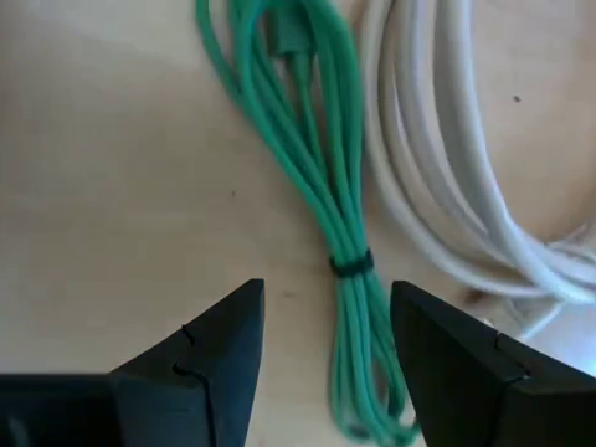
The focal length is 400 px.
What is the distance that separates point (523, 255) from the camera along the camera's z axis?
0.131m

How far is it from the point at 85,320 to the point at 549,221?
0.165 metres

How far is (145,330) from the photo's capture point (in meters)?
0.120

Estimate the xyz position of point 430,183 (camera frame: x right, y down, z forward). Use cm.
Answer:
(4.1, -1.3, 12.7)

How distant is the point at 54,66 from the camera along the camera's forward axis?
3.86 inches

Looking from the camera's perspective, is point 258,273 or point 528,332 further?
point 528,332

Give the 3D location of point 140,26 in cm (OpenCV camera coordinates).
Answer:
(-4.0, -5.0, 10.1)

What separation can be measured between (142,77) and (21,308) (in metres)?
0.071

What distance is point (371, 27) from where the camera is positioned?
0.385 ft

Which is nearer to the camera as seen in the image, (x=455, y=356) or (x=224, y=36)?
(x=455, y=356)

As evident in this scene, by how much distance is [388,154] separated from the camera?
0.128 m

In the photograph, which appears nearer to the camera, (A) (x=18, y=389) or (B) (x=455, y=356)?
(A) (x=18, y=389)

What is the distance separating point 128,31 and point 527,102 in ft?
0.423

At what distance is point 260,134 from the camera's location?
117 millimetres

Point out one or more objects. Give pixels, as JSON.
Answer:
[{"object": "white coil", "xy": [472, 186]}, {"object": "green cable", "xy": [325, 162]}]

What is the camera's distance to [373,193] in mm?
133

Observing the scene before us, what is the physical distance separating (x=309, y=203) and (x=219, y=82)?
0.139 ft

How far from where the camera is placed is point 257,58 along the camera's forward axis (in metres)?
0.112
